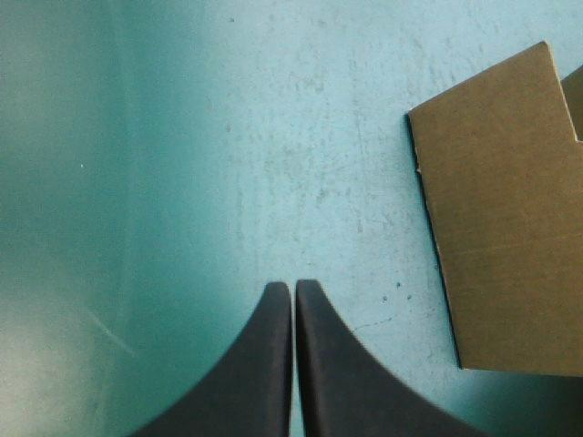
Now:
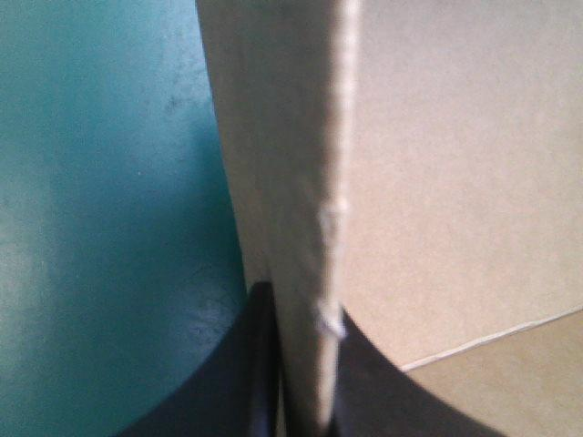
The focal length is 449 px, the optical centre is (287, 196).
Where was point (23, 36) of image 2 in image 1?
[216, 153]
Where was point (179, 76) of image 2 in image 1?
[326, 173]
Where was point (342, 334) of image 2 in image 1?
moved
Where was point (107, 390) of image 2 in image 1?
out of view
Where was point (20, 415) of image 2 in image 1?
out of view
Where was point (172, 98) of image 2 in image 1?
[321, 189]
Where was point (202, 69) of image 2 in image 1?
[341, 166]
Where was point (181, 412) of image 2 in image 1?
on the gripper
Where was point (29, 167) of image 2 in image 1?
[222, 248]
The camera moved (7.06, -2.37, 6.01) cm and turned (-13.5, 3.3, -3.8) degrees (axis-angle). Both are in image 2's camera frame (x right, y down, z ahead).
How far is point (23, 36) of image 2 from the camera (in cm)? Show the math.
In image 1: (216, 153)
Lens distortion: small
Without the rotation = (216, 153) rotated by (13.5, -3.3, 3.8) degrees = (191, 35)
Disparity in x = 191 - 23 = 168 px
Pixels from centre = 191 - 287 = -96 px
Depth = (focal length * move right - pixels from centre * move ahead) / disparity = (449 * 7.06 - (-96) * 6.01) / 168 = (3169.94 - (-576.96)) / 168 = 3746.9 / 168 = 22.3 cm
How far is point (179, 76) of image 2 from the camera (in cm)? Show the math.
In image 1: (326, 173)
Lens distortion: small
Without the rotation = (326, 173) rotated by (13.5, -3.3, 3.8) degrees = (306, 66)
Disparity in x = 306 - 179 = 127 px
Pixels from centre = 306 - 287 = 19 px
Depth = (focal length * move right - pixels from centre * move ahead) / disparity = (449 * 7.06 - 19 * 6.01) / 127 = (3169.94 - 114.19) / 127 = 3055.75 / 127 = 24.1 cm
